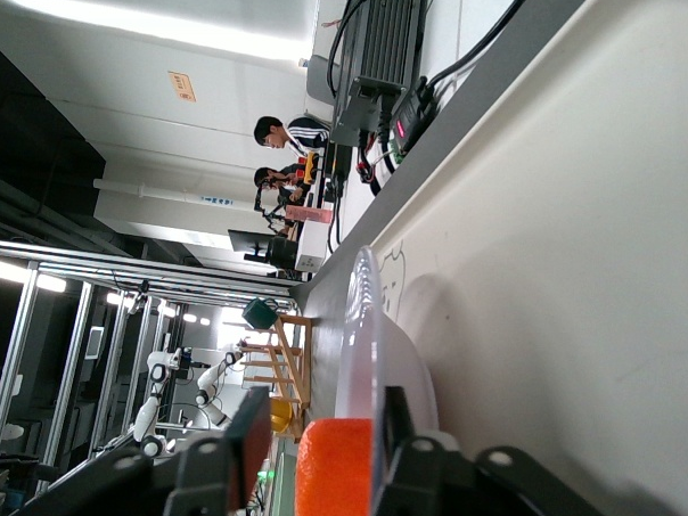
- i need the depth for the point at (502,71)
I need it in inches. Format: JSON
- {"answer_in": 8.5}
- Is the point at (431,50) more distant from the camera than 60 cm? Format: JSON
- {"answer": false}
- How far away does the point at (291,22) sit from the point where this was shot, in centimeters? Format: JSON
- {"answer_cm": 303.1}
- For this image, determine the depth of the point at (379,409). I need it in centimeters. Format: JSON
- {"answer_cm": 14.2}
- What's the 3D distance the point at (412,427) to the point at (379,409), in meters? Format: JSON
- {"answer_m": 0.015}
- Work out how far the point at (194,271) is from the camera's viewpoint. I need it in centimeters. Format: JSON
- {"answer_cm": 142.1}
